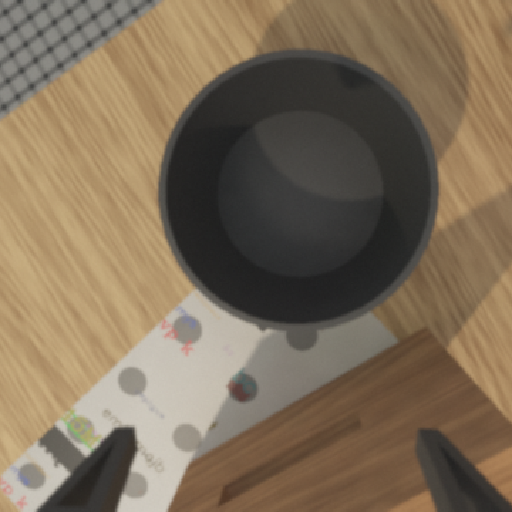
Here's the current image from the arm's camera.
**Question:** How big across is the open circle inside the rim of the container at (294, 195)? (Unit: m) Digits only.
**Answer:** 0.117

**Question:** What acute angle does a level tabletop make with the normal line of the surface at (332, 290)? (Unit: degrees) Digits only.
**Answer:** 7

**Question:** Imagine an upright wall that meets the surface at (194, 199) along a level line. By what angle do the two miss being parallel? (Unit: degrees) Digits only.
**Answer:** 6

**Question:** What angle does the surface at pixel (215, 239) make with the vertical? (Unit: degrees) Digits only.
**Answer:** 9

